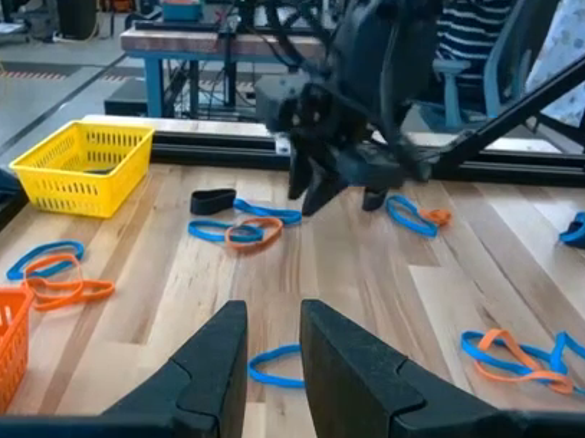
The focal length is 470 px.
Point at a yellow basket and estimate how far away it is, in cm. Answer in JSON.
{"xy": [86, 147], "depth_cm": 60.1}
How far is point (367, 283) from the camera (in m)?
0.420
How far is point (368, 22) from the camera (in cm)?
31.5
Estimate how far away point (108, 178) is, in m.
0.461
